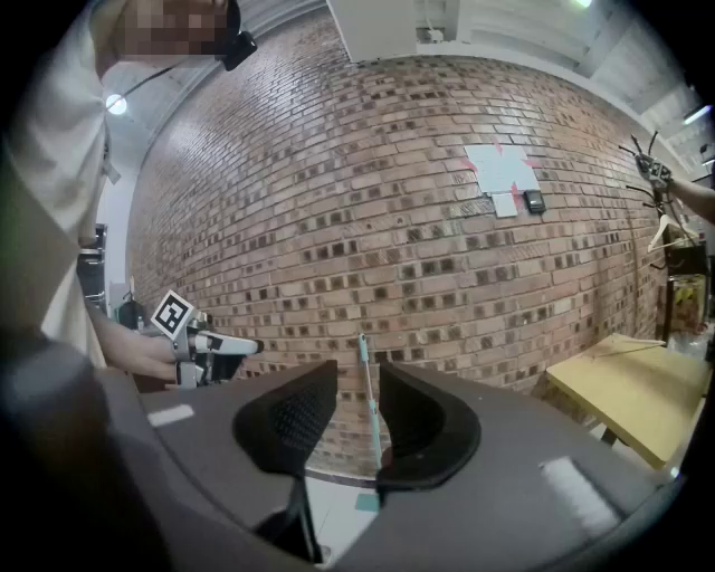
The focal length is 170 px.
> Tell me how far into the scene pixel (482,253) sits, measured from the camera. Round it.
Around 51 centimeters
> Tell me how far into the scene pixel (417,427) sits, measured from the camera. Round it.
Around 6 centimeters
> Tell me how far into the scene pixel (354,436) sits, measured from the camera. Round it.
Around 63 centimeters
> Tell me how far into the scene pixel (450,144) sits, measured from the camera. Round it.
Around 52 centimeters
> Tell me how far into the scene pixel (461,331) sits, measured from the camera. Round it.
Around 53 centimeters
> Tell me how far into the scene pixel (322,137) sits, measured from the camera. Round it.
Around 64 centimeters
